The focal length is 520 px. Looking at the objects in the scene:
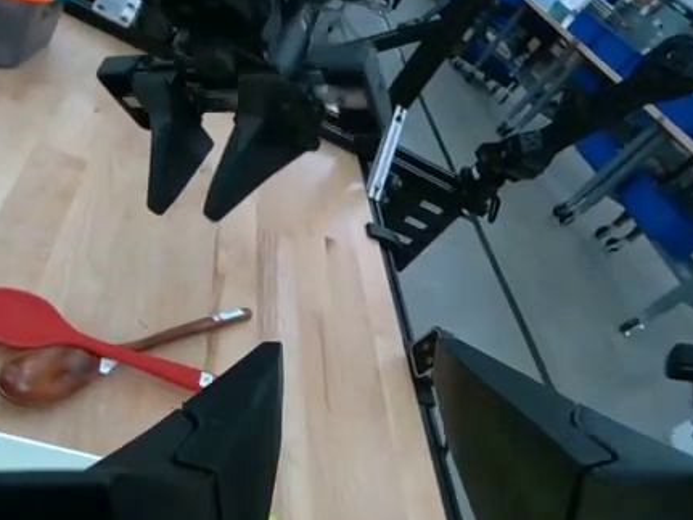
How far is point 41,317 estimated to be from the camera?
0.343 metres

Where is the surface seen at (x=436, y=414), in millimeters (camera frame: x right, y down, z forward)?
(90, 157, 534)

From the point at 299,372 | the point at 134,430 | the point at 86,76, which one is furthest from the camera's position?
the point at 86,76

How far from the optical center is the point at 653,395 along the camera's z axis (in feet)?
9.294

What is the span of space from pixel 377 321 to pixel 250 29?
375mm

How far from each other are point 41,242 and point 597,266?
385.1cm

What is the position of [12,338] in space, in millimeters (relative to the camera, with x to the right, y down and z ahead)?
(-220, 52, 323)

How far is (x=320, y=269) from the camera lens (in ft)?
1.934

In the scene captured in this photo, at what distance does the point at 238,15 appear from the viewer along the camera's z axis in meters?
0.263

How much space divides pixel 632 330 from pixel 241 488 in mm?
3528

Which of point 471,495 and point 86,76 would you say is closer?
point 471,495

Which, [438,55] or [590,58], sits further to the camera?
[590,58]

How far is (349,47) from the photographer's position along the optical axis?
256mm

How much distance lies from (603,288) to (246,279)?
346.8cm

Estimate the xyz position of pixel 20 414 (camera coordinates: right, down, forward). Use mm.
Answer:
(-204, 96, 306)

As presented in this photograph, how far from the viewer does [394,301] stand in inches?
24.77

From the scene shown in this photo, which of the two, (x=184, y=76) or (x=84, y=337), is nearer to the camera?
(x=184, y=76)

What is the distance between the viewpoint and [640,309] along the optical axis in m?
3.600

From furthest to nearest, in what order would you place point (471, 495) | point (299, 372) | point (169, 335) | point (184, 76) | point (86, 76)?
point (86, 76) > point (299, 372) > point (169, 335) > point (184, 76) > point (471, 495)

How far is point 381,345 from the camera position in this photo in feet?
1.837

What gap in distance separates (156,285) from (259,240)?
0.147 m

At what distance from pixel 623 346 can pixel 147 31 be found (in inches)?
121.03

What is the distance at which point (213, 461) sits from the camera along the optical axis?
0.193 ft
